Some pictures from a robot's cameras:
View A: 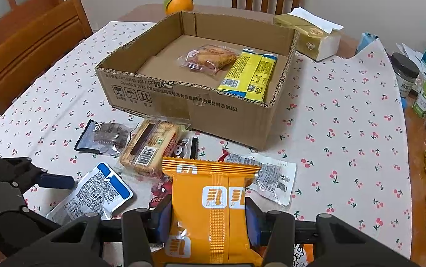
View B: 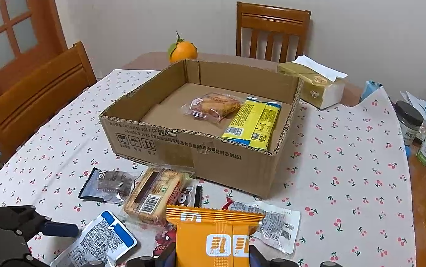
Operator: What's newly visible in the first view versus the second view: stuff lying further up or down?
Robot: down
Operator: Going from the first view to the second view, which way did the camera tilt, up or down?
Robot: up
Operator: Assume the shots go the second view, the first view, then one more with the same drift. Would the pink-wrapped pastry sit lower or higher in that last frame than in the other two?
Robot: higher
